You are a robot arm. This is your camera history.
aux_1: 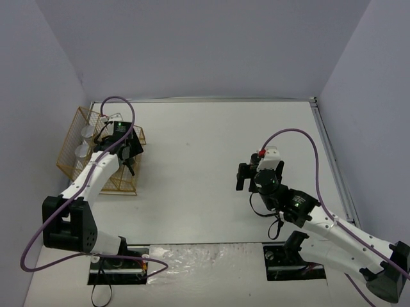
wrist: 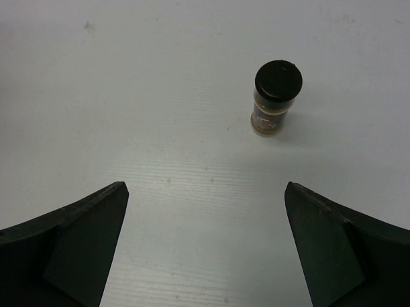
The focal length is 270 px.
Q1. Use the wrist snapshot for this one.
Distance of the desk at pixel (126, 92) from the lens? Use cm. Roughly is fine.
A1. Along the camera's viewing axis, the desk at pixel (126, 92) is 36 cm out.

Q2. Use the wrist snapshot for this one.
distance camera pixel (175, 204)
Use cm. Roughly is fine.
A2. The distance between the lens and pixel (175, 204) is 31 cm.

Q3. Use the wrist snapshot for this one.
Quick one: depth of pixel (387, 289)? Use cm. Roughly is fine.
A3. The distance from the camera to pixel (387, 289) is 6 cm.

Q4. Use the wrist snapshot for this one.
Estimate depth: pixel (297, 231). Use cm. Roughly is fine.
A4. Relative to the camera, pixel (297, 231) sits at a depth of 13 cm.

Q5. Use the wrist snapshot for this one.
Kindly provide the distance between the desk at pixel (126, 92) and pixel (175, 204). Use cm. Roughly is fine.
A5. The actual distance between the desk at pixel (126, 92) and pixel (175, 204) is close to 17 cm.

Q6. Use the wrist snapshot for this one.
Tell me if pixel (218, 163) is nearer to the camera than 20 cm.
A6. No.

